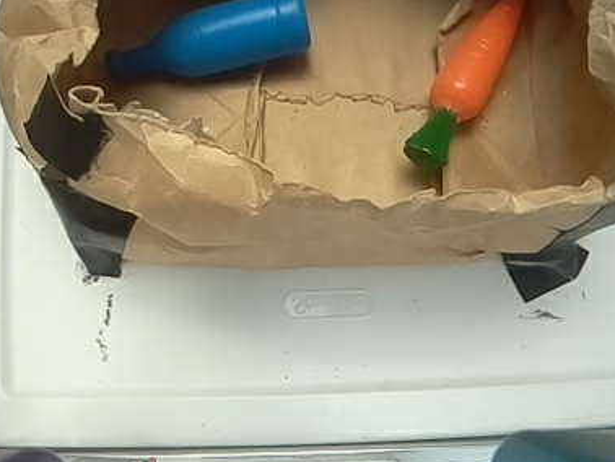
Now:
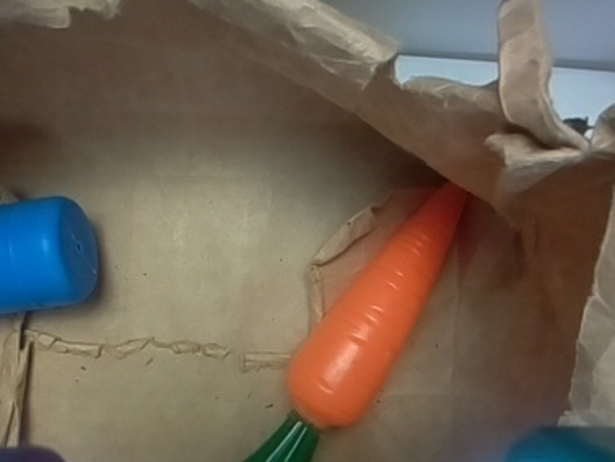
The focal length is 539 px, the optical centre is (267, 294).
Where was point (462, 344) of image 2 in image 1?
[536, 86]
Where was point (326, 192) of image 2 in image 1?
[439, 3]
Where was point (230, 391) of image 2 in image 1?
[389, 123]
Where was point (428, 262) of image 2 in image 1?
[509, 25]
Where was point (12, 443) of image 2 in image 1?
[256, 149]
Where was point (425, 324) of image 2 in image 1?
[510, 76]
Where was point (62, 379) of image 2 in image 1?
[283, 118]
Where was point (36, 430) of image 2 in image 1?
[268, 146]
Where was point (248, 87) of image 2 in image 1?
out of view
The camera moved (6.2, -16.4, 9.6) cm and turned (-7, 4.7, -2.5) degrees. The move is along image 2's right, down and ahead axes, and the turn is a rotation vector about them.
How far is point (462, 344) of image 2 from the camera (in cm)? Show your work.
In image 1: (536, 86)
Lens distortion: too large to triangulate
Depth by eye ~ 19.2 cm
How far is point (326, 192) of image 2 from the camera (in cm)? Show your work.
In image 1: (439, 3)
Lens distortion: too large to triangulate
Depth by eye ~ 19.0 cm
